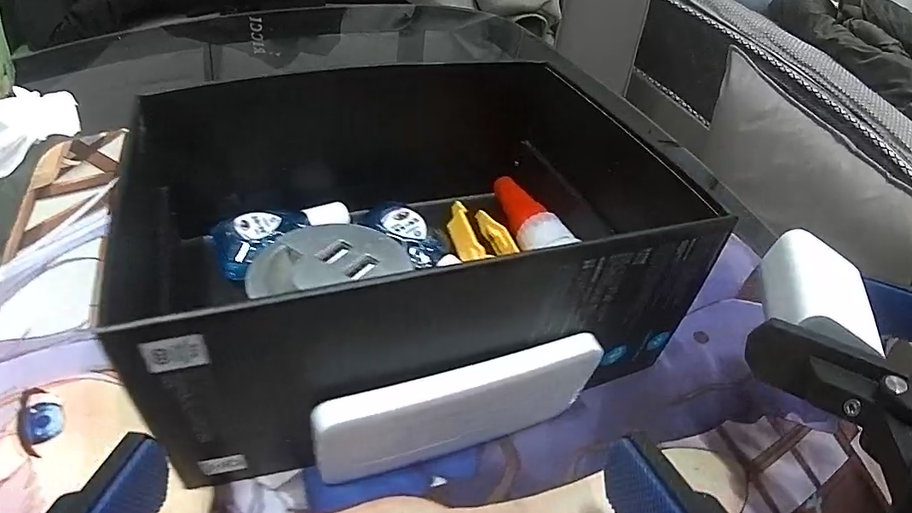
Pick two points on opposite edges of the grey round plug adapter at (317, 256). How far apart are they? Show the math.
Actual span ≈ 5.7 cm
Opposite edges: (246, 270), (399, 241)
Span in pixels = sqrt((399 - 246)^2 + (270 - 241)^2) = 156 px
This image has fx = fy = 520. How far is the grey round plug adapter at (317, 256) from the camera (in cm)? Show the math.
Distance = focal length * actual span / span in pixels = 520 * 5.7 / 156 = 19.0 cm
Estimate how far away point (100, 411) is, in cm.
15.7
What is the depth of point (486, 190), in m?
0.251
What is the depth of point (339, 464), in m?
0.138
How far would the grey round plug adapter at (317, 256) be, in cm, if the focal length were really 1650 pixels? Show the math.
Distance = focal length * actual span / span in pixels = 1650 * 5.7 / 156 = 60.3 cm
